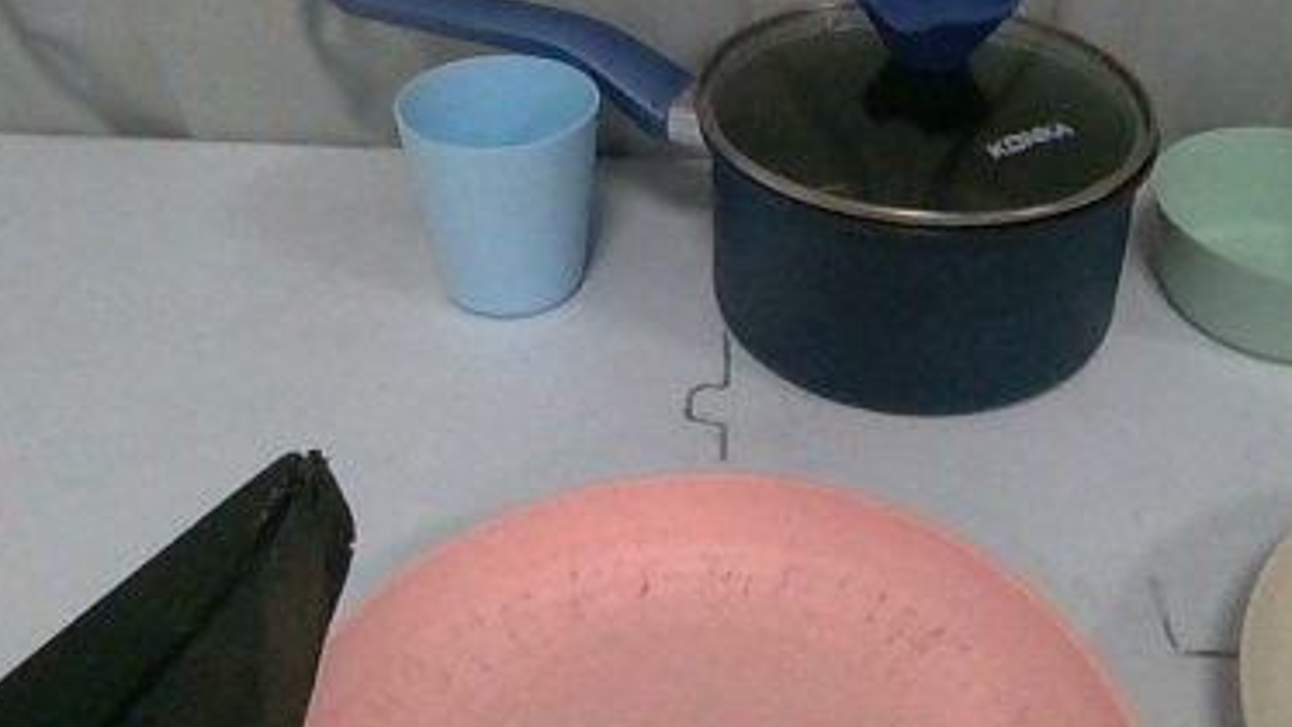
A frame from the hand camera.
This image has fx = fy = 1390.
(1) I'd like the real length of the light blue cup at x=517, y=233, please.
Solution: 4.1 in.
